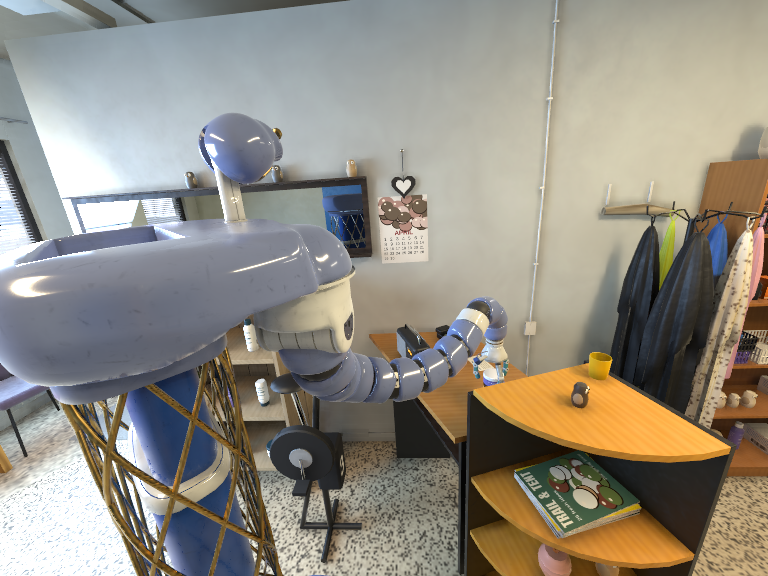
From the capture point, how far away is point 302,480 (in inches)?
53.05

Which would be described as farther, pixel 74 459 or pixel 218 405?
pixel 74 459

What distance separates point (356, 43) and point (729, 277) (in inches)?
74.63

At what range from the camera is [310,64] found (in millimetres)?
1513

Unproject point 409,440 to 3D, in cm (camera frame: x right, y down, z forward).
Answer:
(16.0, 95.5, 198.5)

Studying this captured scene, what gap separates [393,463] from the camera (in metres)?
2.00

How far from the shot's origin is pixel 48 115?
1655 millimetres

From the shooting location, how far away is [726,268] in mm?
1309

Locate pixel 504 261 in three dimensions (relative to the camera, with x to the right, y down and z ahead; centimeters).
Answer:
(66.5, -14.6, 175.0)

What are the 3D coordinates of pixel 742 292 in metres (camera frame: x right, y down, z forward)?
(1.453, 0.018, 1.284)

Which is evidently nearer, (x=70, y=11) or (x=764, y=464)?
(x=70, y=11)

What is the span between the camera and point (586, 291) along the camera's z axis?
1775 millimetres

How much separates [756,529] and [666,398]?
0.84 meters

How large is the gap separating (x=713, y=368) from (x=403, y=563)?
1.64 metres

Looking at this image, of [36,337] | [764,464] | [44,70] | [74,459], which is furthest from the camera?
[74,459]

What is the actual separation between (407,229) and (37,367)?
153.2cm

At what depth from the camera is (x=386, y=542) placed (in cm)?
155.9

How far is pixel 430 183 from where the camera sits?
1.65m

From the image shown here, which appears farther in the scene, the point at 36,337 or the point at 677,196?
the point at 677,196

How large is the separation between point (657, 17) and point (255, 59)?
181.4 centimetres

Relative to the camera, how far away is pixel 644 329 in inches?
57.45

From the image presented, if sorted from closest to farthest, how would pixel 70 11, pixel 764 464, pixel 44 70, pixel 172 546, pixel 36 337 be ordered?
pixel 36 337 < pixel 172 546 < pixel 70 11 < pixel 44 70 < pixel 764 464

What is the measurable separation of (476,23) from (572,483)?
1873mm
